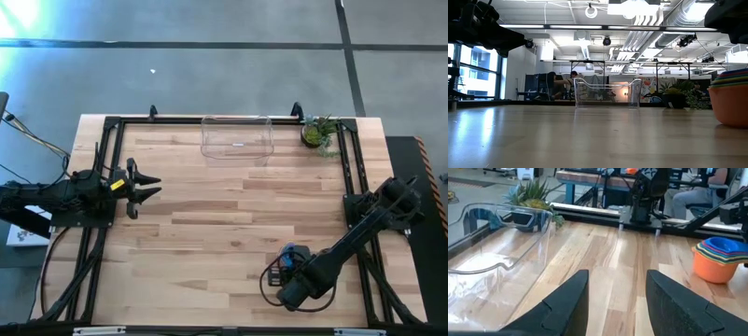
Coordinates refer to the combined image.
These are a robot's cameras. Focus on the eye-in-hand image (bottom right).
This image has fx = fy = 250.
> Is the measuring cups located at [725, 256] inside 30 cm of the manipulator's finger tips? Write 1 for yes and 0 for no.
0
